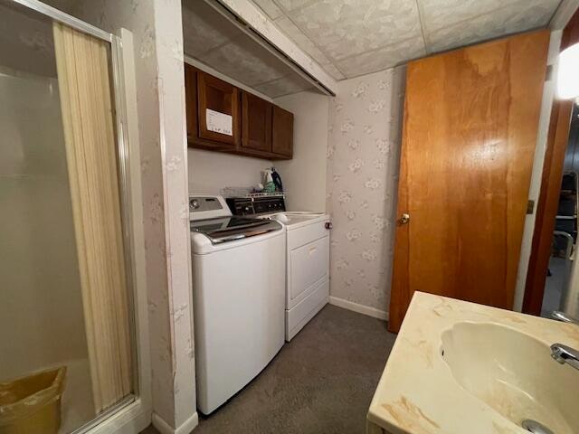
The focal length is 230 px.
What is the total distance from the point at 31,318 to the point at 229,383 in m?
1.09

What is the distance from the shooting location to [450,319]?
781mm

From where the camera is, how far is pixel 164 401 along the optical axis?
1.08 m

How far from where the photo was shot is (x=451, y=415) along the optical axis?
445 mm

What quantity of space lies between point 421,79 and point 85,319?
2418 millimetres

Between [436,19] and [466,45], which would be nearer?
[436,19]

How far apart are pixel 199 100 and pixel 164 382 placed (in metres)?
1.55

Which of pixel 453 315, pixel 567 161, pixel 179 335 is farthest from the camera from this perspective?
pixel 567 161

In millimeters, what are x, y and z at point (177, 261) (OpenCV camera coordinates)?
(-498, 199, 1008)

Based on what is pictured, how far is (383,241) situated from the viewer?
202 cm

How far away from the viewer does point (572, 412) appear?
0.57 meters

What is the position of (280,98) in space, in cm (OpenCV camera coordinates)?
(-10, -127, 242)

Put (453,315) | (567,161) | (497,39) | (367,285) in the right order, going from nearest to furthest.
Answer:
(453,315) → (567,161) → (497,39) → (367,285)

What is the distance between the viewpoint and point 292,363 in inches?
61.2

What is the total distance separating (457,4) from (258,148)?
57.0 inches

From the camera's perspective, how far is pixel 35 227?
1.17 m

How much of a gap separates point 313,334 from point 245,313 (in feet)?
2.75

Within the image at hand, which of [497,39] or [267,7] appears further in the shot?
[497,39]

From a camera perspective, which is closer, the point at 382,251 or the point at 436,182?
the point at 436,182

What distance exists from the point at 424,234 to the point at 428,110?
2.91 feet

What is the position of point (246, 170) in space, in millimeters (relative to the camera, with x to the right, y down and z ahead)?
(-428, -464, 2256)

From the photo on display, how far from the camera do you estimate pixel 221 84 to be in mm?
1533

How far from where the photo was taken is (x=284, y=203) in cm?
242
